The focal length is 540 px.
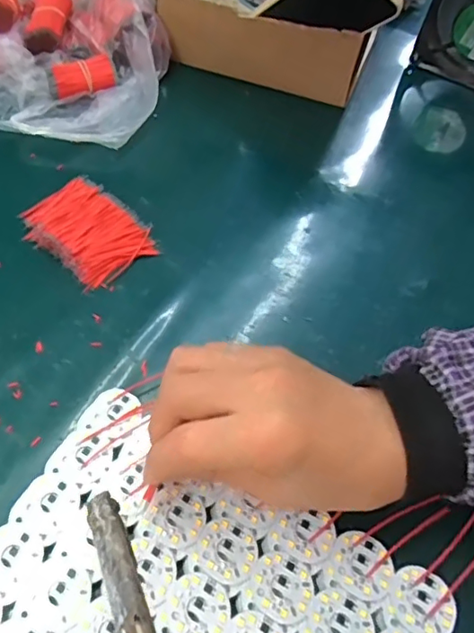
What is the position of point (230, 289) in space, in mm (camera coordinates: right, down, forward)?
(-6, -22, 411)

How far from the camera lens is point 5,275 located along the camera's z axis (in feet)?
1.276

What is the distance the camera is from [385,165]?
0.514 meters

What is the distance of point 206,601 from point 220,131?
387 mm

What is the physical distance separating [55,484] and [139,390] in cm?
7.4

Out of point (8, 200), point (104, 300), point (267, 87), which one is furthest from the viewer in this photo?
point (267, 87)

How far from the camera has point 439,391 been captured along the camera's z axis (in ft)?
0.980

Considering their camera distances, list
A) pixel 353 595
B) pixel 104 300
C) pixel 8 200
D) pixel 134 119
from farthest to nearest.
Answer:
pixel 134 119, pixel 8 200, pixel 104 300, pixel 353 595

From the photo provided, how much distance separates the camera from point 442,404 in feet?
0.968

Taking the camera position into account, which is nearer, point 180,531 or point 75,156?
point 180,531

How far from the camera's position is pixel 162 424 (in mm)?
278

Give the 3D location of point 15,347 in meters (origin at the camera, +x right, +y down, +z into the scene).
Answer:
(-0.151, 0.021, 0.359)

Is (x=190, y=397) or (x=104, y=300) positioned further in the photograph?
(x=104, y=300)

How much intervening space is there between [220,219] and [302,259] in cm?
8.0

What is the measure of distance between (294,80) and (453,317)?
0.284m

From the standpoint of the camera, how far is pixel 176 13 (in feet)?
1.672

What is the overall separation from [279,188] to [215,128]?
96 millimetres

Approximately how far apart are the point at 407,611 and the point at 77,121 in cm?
43.2

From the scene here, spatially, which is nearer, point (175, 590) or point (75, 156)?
point (175, 590)

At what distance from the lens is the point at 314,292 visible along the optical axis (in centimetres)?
41.5

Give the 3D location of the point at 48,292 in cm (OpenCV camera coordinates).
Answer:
(-13.9, -1.8, 38.7)

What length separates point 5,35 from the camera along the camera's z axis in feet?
1.652

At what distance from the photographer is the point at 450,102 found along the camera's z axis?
1.977 feet
